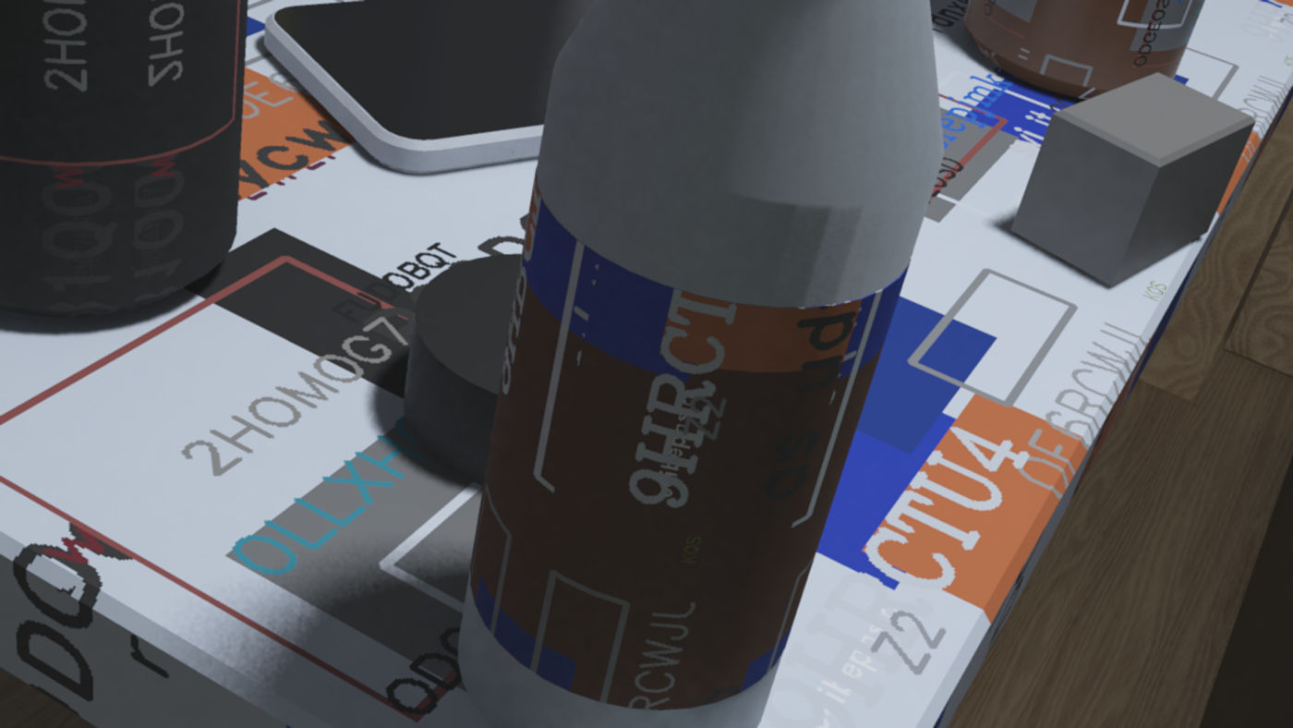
please estimate depth for the block at <1130, 176>
Answer in centimeters. Just the number.
Answer:
35.2
please estimate depth for the surface at <1265, 248>
Answer in centimeters. Just the number.
Answer:
203.6
In this picture, how far from the camera is the surface at <132, 224>, in centimeters? Just the number.
Answer:
27.1
camera to the surface at <765, 711> distance pls
Answer in centimeters. Just the number.
Answer:
23.5
Kindly provide the distance between the block at <1130, 176> and the surface at <765, 711>. Answer in centimeters. Just the number.
Answer:
17.4
